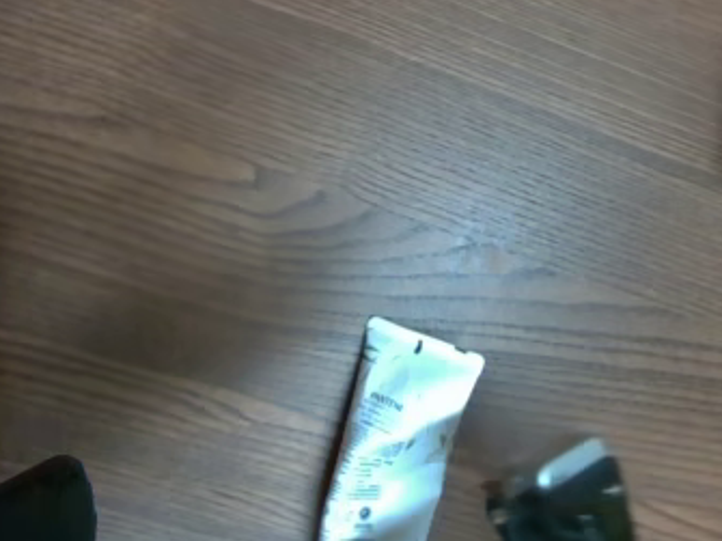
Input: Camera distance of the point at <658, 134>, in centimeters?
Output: Depth: 42.0 cm.
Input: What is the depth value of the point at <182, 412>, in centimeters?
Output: Its depth is about 39.7 cm.
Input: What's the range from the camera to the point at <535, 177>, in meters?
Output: About 0.413 m from the camera.
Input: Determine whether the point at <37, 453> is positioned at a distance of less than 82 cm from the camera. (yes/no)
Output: yes
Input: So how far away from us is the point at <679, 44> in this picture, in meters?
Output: The depth is 0.419 m.
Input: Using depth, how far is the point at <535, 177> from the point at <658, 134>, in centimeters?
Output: I get 8.8 cm.
